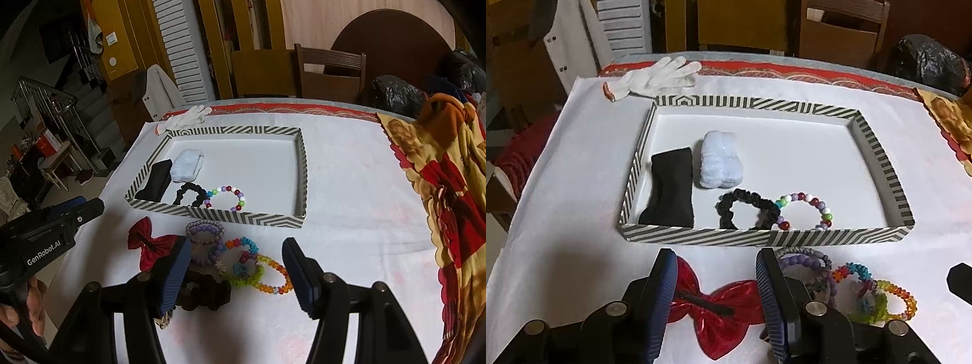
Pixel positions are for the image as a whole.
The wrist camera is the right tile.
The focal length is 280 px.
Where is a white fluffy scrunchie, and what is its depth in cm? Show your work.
Pixel: (720, 164)
Edges: (701, 159), (739, 159)
Size in pixels = 739 - 701 = 38 px
True size: about 4.6 cm
Distance = focal length * true size / size in pixels = 280 * 4.6 / 38 = 33.9 cm
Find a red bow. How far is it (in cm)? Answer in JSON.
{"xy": [717, 302], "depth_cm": 23.6}
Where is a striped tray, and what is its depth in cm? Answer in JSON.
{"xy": [763, 237], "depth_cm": 26.5}
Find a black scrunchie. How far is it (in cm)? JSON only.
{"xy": [747, 209], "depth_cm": 31.6}
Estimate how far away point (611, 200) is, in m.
0.316
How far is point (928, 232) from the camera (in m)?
0.301
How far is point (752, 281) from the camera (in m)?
0.255
